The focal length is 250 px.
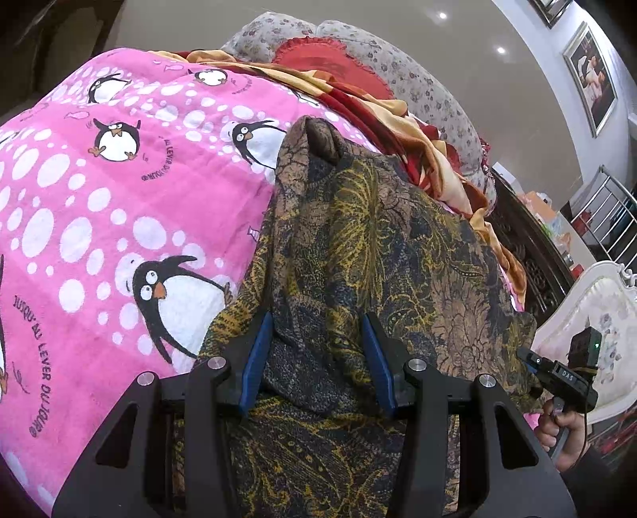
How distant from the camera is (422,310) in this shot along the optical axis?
0.17 m

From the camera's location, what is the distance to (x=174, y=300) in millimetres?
94

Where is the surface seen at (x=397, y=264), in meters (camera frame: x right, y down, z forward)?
(0.062, 0.003, 0.176)

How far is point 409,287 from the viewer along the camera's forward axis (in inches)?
6.87

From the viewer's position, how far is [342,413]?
0.330 ft

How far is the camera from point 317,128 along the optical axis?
15.8cm

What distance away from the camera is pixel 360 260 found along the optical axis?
0.13 meters

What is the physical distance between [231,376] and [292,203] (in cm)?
9.3

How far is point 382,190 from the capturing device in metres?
0.19

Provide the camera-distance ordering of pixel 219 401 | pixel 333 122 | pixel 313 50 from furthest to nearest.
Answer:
pixel 313 50
pixel 333 122
pixel 219 401

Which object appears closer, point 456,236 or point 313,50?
point 456,236

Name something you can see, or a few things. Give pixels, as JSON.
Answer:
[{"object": "dark gold-patterned garment", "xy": [378, 247]}, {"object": "pink penguin blanket", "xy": [99, 222]}]

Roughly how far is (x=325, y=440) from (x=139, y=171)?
171 millimetres

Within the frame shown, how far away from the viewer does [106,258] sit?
0.08 m

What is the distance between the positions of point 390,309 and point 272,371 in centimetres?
8.9

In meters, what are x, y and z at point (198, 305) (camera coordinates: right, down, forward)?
(-0.052, 0.020, 0.100)

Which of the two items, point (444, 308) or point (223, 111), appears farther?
point (444, 308)

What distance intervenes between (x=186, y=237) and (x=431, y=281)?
0.19 m
